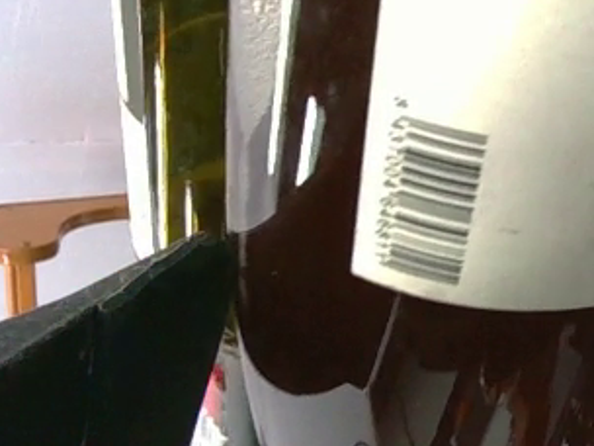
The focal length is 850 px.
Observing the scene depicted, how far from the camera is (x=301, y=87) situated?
9.6cm

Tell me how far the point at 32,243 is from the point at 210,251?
47.5 centimetres

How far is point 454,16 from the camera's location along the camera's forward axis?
3.06 inches

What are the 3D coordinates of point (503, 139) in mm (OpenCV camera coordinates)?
(21, -8, 83)

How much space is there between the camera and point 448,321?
104 millimetres

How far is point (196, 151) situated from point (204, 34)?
0.03 metres

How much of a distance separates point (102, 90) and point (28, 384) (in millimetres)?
578

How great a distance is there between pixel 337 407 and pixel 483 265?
0.140ft

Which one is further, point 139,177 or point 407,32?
point 139,177

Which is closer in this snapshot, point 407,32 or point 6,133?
point 407,32

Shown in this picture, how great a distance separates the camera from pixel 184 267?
137mm

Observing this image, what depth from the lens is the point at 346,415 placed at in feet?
0.42

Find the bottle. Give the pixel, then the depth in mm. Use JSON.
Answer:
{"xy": [536, 69], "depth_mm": 77}

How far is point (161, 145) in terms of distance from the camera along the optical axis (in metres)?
0.20

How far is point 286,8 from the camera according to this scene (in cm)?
9.3

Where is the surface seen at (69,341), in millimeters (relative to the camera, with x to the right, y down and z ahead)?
(-24, 13, 104)

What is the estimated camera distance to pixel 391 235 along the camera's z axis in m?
0.10

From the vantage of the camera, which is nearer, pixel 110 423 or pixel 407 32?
pixel 407 32
